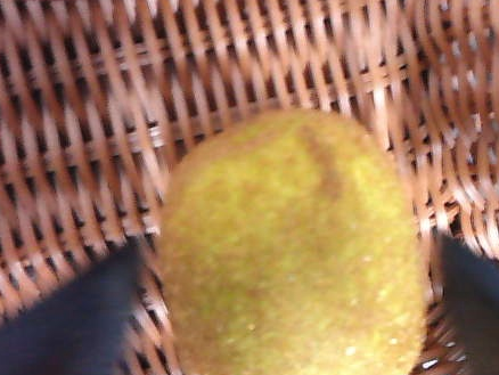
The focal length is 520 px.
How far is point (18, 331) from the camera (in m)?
0.080
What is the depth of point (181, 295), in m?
0.101
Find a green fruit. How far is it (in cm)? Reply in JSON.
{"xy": [291, 263], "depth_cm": 9.8}
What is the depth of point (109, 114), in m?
0.134
